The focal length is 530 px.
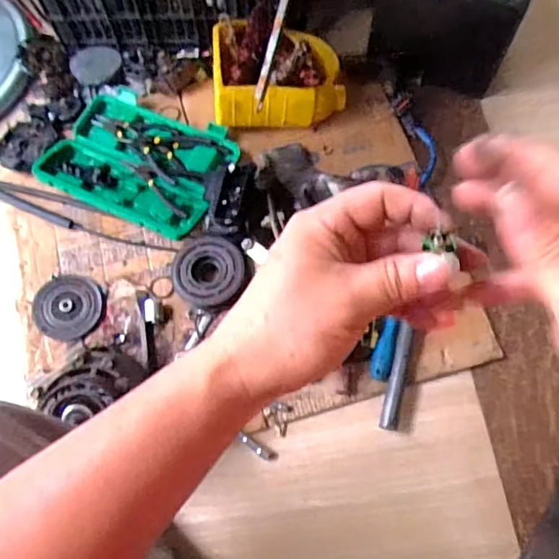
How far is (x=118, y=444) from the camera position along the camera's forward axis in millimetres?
245

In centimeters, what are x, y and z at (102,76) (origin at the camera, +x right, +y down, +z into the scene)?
(-34.9, -40.0, 104.4)

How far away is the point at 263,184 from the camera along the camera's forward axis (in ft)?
2.744

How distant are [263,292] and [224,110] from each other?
2.342ft

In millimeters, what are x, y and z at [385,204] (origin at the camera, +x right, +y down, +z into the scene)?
(53, -37, 265)

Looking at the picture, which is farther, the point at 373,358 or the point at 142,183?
the point at 142,183

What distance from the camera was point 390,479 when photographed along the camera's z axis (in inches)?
29.09

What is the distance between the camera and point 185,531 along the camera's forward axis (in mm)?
696

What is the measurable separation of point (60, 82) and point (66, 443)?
0.951 metres

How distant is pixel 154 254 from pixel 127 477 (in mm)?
670

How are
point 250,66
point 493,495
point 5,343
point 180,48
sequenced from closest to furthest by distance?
point 493,495, point 5,343, point 250,66, point 180,48

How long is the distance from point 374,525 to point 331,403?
0.561 ft

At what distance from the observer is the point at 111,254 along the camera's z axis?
0.891 meters

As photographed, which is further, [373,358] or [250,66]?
[250,66]

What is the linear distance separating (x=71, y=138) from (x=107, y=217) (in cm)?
19.2

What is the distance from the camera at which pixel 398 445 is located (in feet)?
2.465

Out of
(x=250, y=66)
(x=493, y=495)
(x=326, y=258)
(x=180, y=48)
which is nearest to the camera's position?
(x=326, y=258)

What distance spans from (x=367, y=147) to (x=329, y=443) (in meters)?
0.524

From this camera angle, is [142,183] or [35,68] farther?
[35,68]

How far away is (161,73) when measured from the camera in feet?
3.300

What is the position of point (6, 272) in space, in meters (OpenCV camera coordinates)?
(-0.452, -0.011, 0.877)

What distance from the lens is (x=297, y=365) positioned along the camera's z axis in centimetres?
24.9

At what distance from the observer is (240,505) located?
0.725 metres
